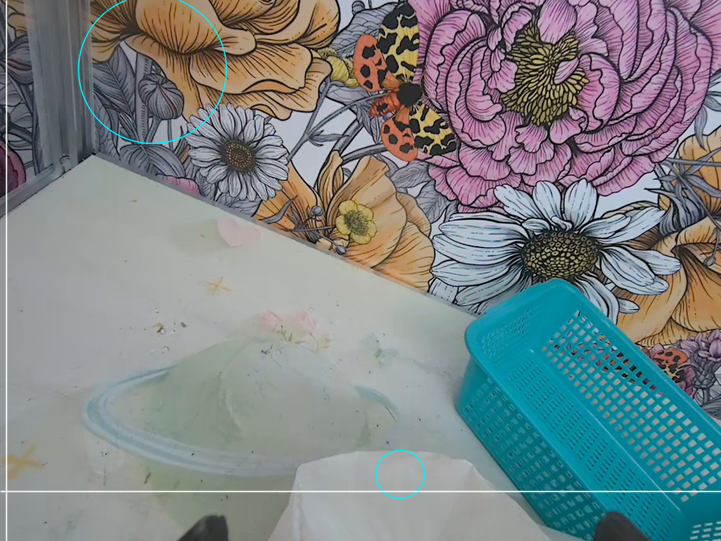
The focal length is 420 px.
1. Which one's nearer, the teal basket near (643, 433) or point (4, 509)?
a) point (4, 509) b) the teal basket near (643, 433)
a)
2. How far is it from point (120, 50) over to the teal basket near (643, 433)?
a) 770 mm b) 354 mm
a)
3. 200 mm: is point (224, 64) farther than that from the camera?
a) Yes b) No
a)
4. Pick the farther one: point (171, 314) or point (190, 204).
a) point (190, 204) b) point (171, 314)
a)
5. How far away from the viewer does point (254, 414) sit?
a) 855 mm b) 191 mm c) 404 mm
c)
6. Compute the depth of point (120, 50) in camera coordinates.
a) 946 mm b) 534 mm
b)
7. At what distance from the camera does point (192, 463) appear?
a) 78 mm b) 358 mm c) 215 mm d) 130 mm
b)
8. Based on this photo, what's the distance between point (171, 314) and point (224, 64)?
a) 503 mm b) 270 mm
b)
